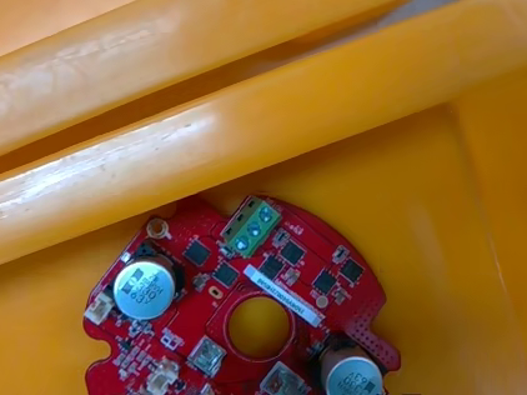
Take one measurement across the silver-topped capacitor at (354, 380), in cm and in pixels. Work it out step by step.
Actual size ~ 1.6 cm
Endpoints: (321, 380), (381, 380)
Size in the image = 381 - 321 = 60 px
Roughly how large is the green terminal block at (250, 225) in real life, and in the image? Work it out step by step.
Actual size ~ 1.5 cm
Endpoints: (233, 249), (267, 204)
Size in the image = sqrt((267 - 233)**2 + (249 - 204)**2) = 56 px
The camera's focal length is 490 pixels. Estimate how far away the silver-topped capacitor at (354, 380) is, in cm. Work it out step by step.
Distance from the camera = focal length * actual size / size in the image = 490 * 1.6 / 60 = 13.1 cm
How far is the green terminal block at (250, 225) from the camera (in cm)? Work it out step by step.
Distance from the camera = focal length * actual size / size in the image = 490 * 1.5 / 56 = 13.1 cm
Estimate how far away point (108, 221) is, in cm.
8.7
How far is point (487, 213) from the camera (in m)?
0.148
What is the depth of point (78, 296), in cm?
15.3
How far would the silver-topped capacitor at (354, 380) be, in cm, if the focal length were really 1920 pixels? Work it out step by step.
Distance from the camera = focal length * actual size / size in the image = 1920 * 1.6 / 60 = 51.2 cm
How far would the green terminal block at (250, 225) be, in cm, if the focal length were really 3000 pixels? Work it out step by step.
Distance from the camera = focal length * actual size / size in the image = 3000 * 1.5 / 56 = 80.4 cm
